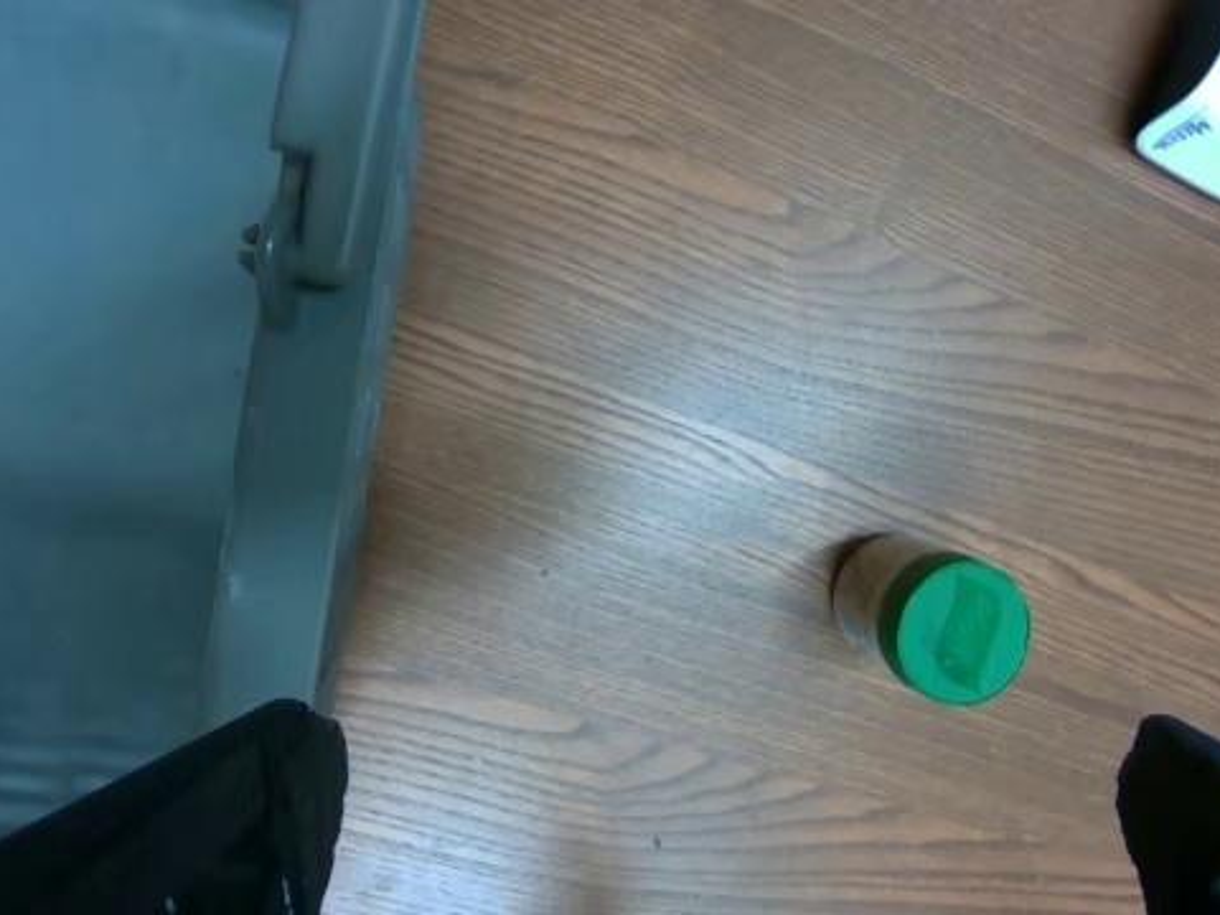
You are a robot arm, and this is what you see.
How far does the green-lidded jar extend at its longest?
[1] 6.0 centimetres
[2] 10.0 centimetres
[3] 3.5 centimetres
Answer: 2
Planning a pinch grasp on the green-lidded jar: how wide is it?
[1] 1.4 centimetres
[2] 12.3 centimetres
[3] 6.0 centimetres
[4] 2.9 centimetres
Answer: 3
